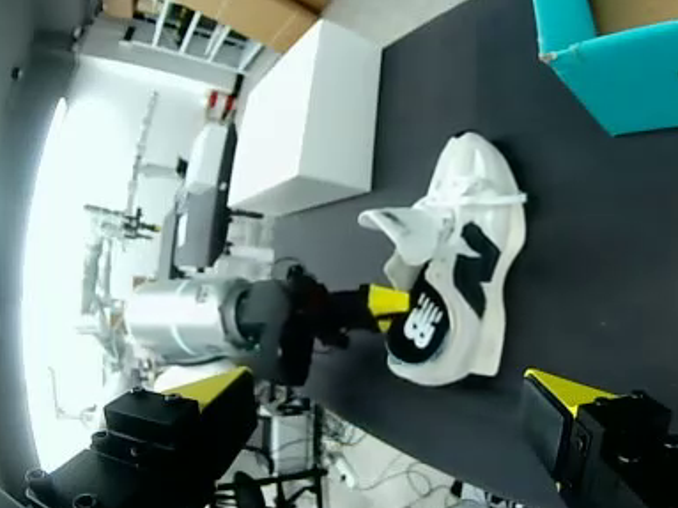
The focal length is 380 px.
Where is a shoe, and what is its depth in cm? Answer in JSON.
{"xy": [462, 243], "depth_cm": 37.4}
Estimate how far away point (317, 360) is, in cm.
70.0
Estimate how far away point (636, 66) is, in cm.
20.4
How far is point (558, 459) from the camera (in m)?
0.078
